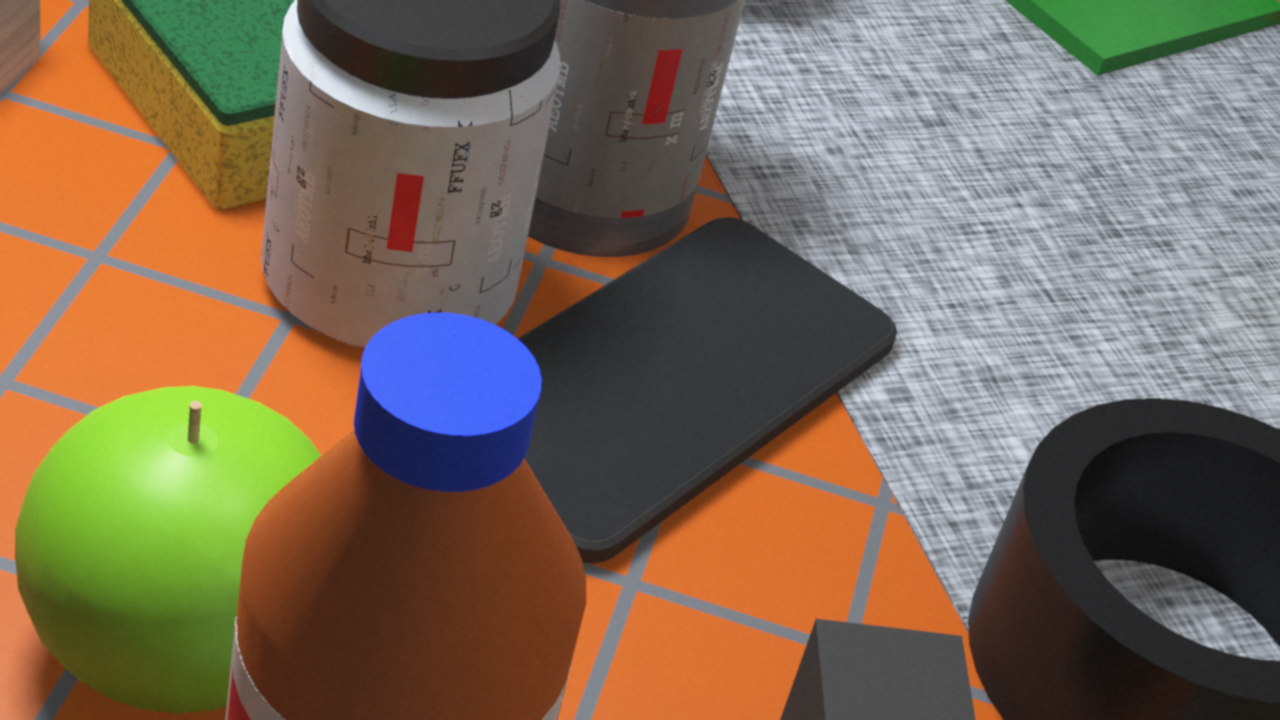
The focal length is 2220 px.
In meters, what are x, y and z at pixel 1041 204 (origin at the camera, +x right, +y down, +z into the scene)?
(0.130, -0.050, 0.721)

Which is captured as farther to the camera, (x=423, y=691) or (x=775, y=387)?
(x=775, y=387)

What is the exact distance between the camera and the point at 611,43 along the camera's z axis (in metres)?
0.61

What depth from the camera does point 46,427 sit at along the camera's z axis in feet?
1.85

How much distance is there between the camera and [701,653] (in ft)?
1.80

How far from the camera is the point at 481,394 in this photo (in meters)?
0.37

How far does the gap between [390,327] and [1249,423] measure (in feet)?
0.94

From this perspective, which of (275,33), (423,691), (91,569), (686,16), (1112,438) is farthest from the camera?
(275,33)

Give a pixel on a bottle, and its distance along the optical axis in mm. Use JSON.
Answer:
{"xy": [415, 550], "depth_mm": 372}

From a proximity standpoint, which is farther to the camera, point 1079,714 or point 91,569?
point 1079,714

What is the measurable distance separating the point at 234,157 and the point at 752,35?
0.693 feet

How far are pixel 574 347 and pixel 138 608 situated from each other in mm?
181

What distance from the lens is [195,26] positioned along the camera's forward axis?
64.4 cm

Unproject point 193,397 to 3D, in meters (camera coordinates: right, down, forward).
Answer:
(-0.098, 0.008, 0.489)

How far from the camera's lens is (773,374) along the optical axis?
61.9 centimetres

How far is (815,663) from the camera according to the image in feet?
1.61

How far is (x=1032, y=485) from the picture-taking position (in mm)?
544

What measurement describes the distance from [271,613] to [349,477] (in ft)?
0.09
